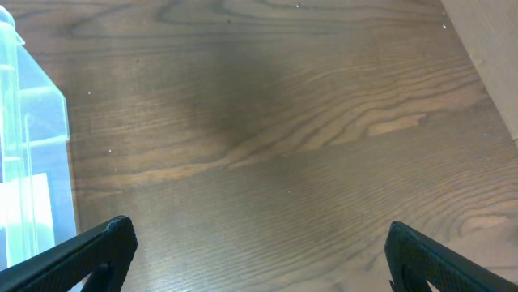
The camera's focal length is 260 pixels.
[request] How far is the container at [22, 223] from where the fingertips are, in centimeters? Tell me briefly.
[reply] 19.6 cm in a straight line.
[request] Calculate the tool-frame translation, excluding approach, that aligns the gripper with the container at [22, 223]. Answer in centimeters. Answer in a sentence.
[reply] Move the gripper 17.1 cm left and 5.9 cm down.
